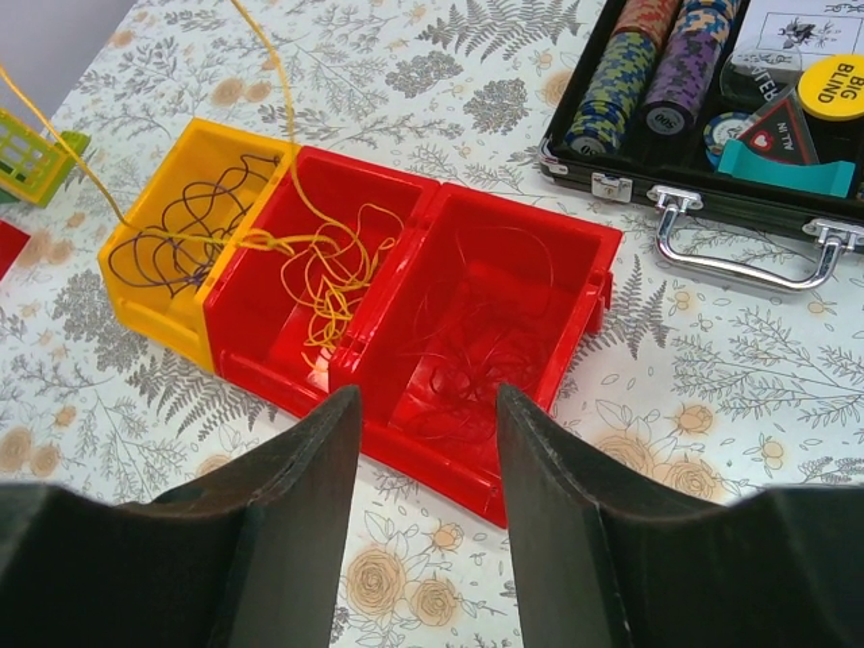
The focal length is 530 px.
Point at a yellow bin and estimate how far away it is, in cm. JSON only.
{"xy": [213, 158], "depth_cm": 45.2}
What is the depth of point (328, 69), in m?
0.537
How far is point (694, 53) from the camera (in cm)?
37.3
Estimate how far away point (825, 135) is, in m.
0.354
